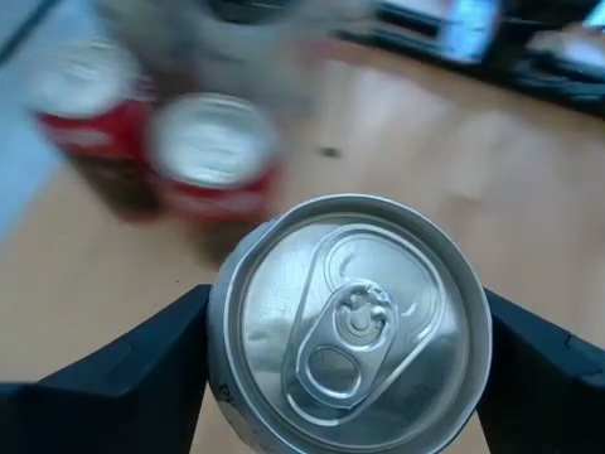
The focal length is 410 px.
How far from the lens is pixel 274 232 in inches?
3.59

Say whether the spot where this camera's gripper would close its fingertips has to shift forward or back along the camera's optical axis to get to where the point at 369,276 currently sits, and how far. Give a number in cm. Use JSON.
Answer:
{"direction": "back", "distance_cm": 1.9}

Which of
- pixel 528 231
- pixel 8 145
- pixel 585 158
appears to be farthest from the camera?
pixel 8 145

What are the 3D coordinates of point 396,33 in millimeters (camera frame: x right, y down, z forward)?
(132, -275, 587)

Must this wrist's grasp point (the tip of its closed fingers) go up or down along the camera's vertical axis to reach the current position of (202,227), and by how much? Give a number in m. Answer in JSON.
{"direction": "up", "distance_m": 0.020}

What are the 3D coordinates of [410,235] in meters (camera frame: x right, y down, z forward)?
(0.025, 0.002, 0.096)

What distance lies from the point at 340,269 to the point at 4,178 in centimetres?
159.4

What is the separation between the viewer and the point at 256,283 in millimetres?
89

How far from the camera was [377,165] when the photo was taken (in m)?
0.512

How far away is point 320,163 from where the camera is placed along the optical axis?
0.508 meters

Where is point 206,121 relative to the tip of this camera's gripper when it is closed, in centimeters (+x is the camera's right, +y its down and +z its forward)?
(-5.2, -7.1, 8.6)

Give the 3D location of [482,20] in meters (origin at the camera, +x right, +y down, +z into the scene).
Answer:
(0.256, -0.295, 0.596)

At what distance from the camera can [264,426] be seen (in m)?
0.078

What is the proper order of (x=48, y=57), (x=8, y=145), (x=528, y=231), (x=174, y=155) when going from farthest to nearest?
(x=8, y=145), (x=528, y=231), (x=48, y=57), (x=174, y=155)

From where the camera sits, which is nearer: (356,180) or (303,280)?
(303,280)

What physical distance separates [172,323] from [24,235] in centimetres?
28.1

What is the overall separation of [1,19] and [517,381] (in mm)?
2185

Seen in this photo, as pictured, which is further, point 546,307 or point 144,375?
point 546,307

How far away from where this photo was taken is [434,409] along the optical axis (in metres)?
0.083

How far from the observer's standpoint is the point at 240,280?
3.44 inches

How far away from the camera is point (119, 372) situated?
6.0 centimetres

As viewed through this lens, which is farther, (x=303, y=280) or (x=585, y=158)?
(x=585, y=158)

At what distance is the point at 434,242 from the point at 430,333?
20 millimetres

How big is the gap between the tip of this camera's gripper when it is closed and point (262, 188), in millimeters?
107

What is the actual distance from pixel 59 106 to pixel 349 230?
0.179 m

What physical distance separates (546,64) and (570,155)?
0.138 meters

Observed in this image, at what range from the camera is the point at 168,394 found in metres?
0.071
